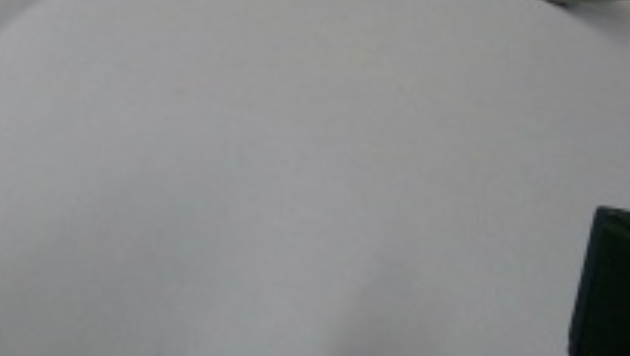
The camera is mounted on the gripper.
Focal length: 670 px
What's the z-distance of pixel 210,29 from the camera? ~21.8cm
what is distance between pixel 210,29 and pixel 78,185 ~7.8cm
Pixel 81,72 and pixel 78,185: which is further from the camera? pixel 81,72
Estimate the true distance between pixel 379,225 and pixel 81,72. ~9.7cm
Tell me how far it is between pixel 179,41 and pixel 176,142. ~4.4cm
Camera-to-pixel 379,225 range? ~18.2cm
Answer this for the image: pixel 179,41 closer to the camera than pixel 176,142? no
